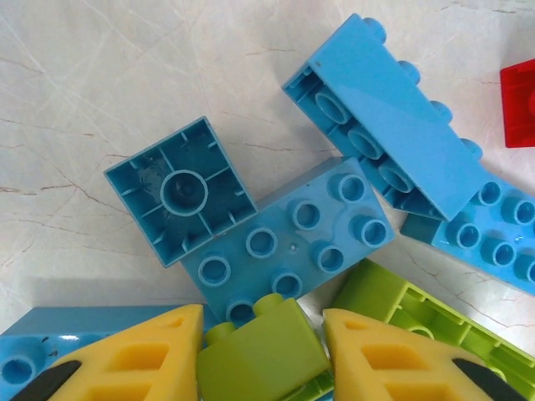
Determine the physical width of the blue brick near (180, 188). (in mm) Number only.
31

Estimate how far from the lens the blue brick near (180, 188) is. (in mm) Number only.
98

